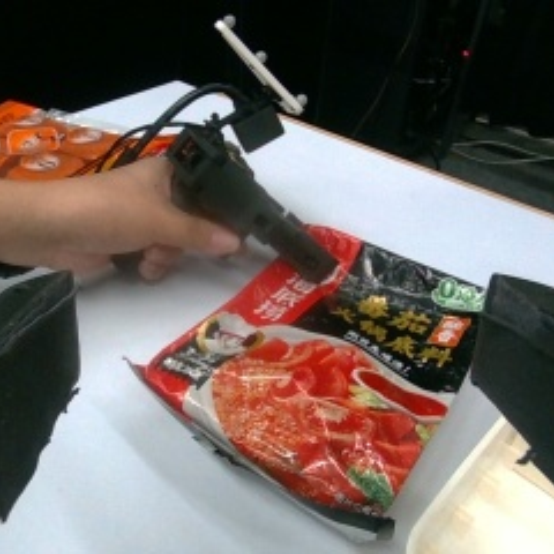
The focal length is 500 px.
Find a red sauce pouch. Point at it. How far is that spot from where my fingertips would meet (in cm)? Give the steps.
Where the fingertips would meet: pixel (264, 305), depth ≈ 11.2 cm
Red sauce pouch: pixel (310, 379), depth ≈ 25.6 cm
Forward = object depth − fingertip depth = 25.6 − 11.2 = 14.4 cm
Right of the fingertips ≈ 3.5 cm
Down from the fingertips ≈ 4.6 cm
Total distance = √(forward² + right² + down²) = √(14.4² + 3.5² + 4.6²) = 15.5 cm
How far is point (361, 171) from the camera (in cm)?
51.0
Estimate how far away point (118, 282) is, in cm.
37.7
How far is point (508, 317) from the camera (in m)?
0.087
